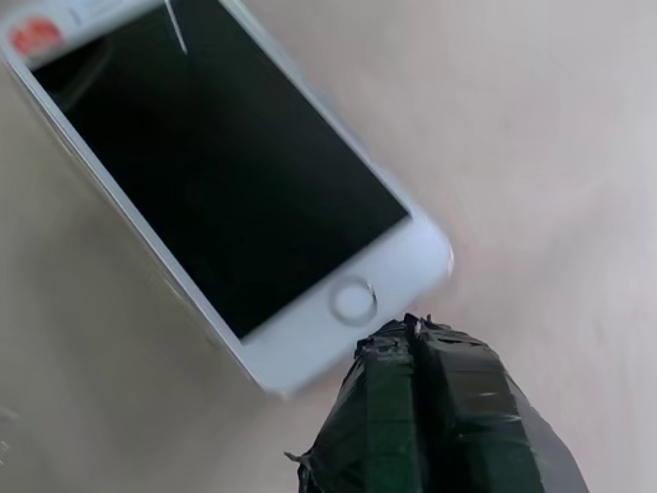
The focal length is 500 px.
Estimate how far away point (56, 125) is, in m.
0.116
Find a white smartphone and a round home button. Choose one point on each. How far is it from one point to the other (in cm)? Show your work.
White smartphone: pixel (325, 257), depth ≈ 11.5 cm
Round home button: pixel (355, 304), depth ≈ 11.2 cm
Offset across the image ≈ 1.3 cm
Depth offset = 11.5 - 11.2 = 0.3 cm
Straight-line distance = √(offset across the image² + depth offset²) = √(1.3² + 0.3²) = 1.3 cm
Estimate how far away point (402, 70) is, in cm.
13.5
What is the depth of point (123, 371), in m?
0.108
